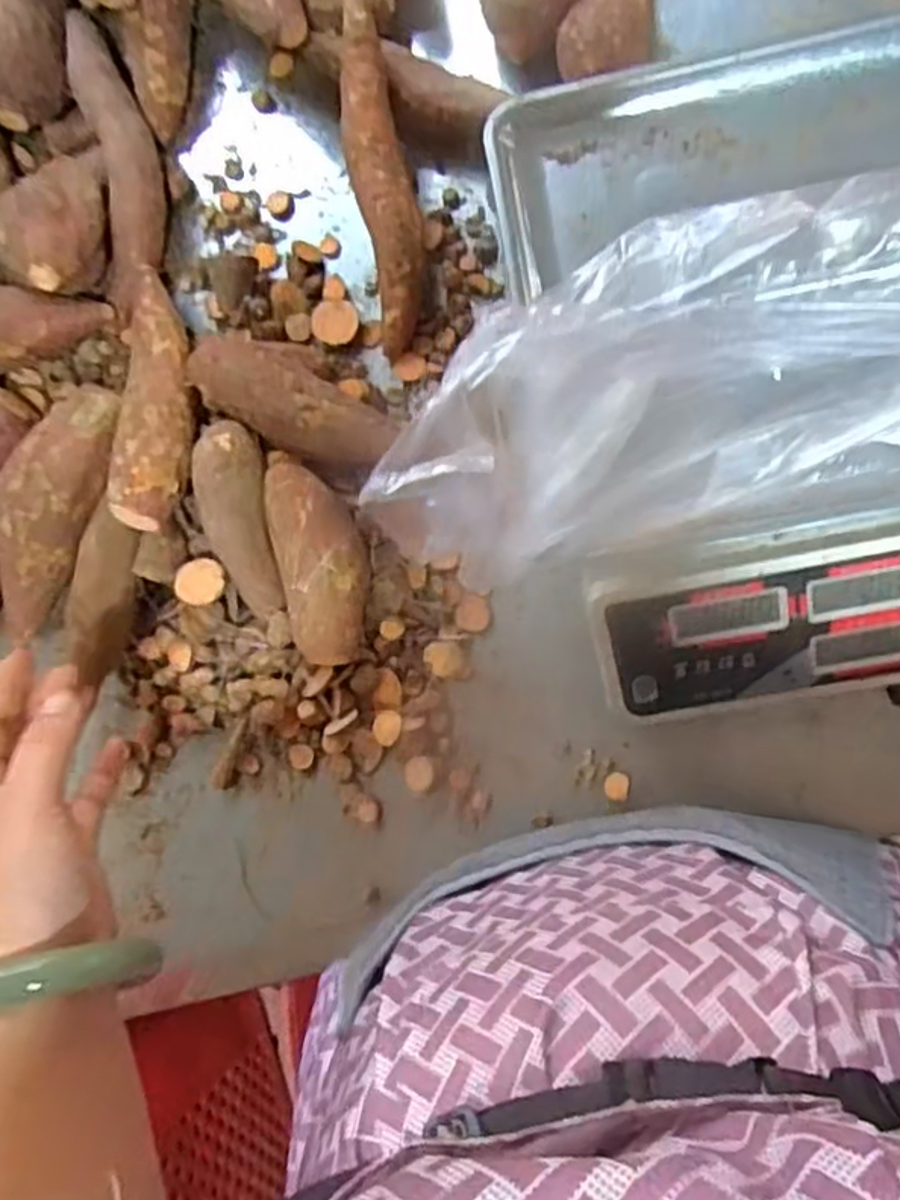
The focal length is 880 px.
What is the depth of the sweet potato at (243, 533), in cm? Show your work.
Opposite edges: (230, 421), (259, 619)
Physical size: about 11.7 cm
Size in the image = sqrt((259 - 230)^2 + (619 - 421)^2) = 200 px
Depth = focal length * physical size / size in the image = 880 * 11.7 / 200 = 51.5 cm
